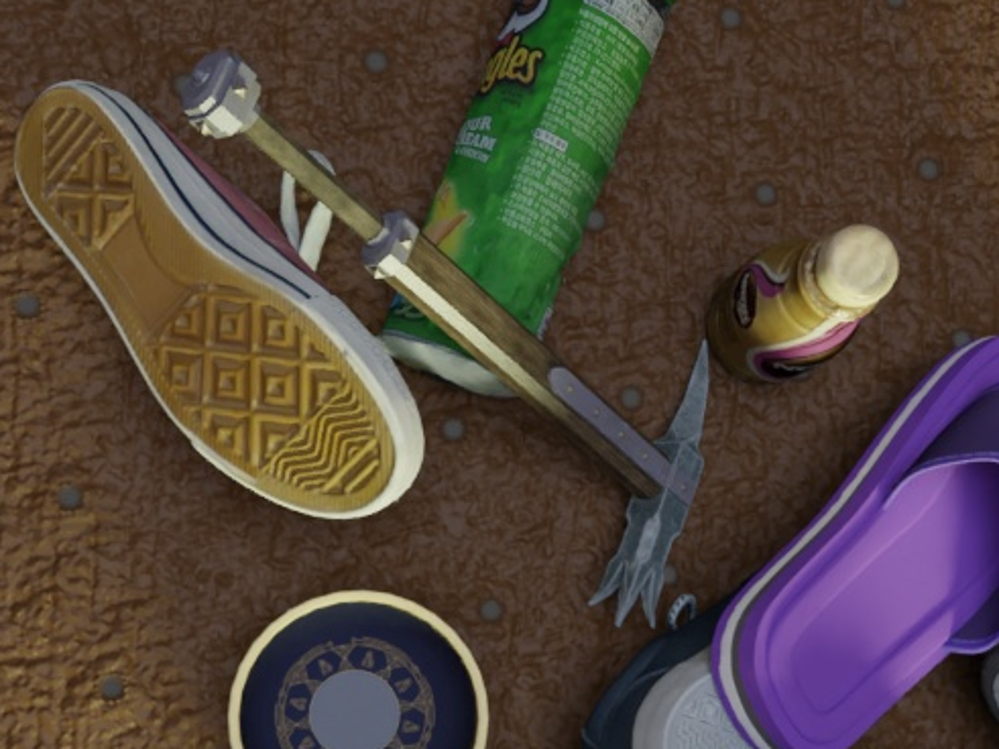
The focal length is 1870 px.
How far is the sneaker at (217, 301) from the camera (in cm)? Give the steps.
Edge pixels: (36, 100), (384, 510)
Physical span across the view ≈ 23.8 cm
Span in the image = √((384 - 36)² + (510 - 100)²) = 538 px
Depth = focal length × physical span / span in the image = 1870 × 23.8 / 538 = 82.7 cm
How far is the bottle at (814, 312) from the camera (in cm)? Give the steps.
Edge pixels: (714, 356), (890, 238)
Physical span across the view ≈ 9.7 cm
Span in the image = √((890 - 714)² + (356 - 238)²) = 212 px
Depth = focal length × physical span / span in the image = 1870 × 9.7 / 212 = 85.6 cm
